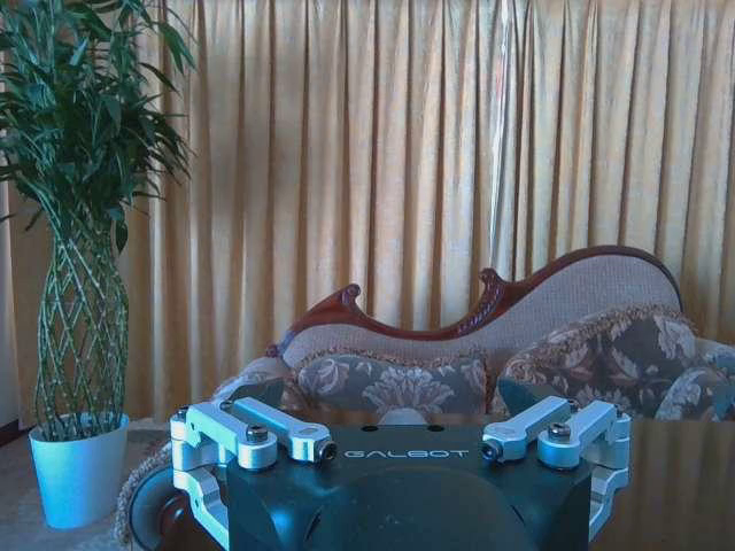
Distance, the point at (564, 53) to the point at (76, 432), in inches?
110.9
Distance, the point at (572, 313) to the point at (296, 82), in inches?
67.7
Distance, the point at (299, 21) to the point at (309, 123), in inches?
20.1
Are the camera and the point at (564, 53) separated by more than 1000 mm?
yes
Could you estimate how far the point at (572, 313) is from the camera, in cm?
175.7
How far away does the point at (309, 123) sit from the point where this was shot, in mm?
2319
